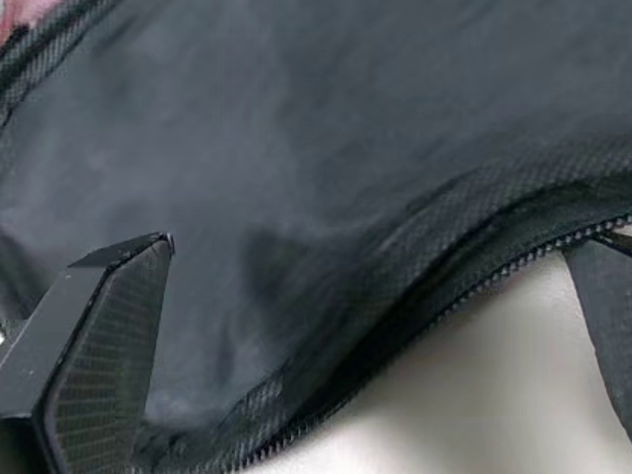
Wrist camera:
Q: Okay, the point at (234, 468) versus the point at (131, 365): which one's closer to the camera? Tell me briefly.
A: Closer: the point at (131, 365)
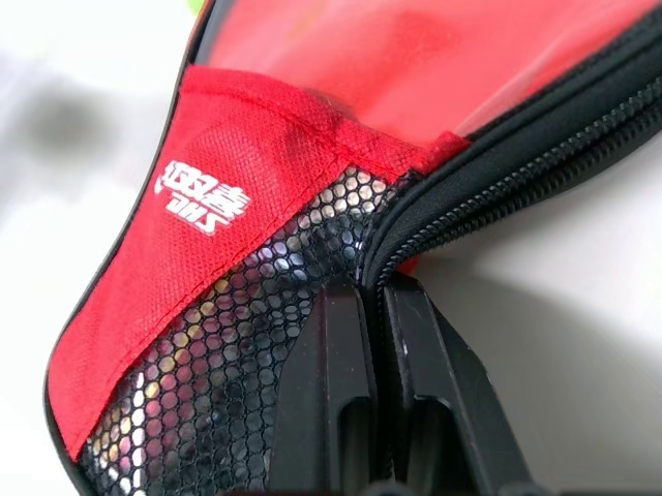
Q: Okay, the point at (510, 135) versus the point at (199, 327): which one's closer to the camera? Tell me briefly.
A: Closer: the point at (510, 135)
